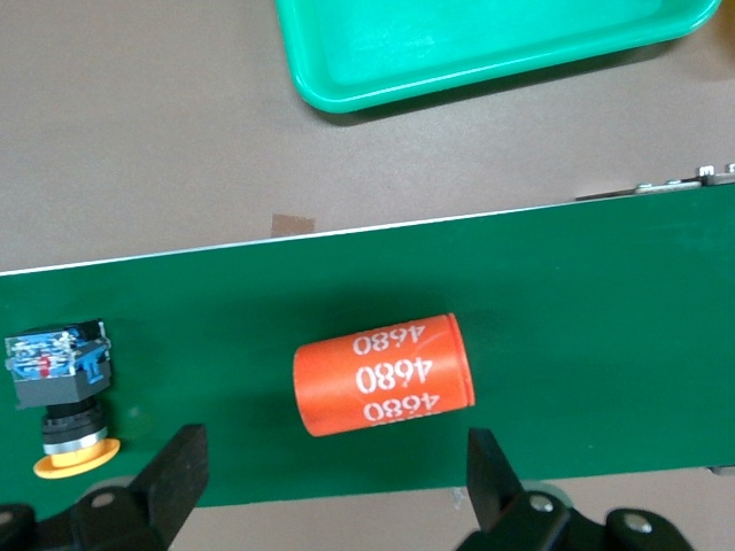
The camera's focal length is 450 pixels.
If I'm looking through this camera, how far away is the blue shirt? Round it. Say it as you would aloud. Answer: Blue shirt not found.
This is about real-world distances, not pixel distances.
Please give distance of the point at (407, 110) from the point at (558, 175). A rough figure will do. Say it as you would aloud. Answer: One hundred eight millimetres.
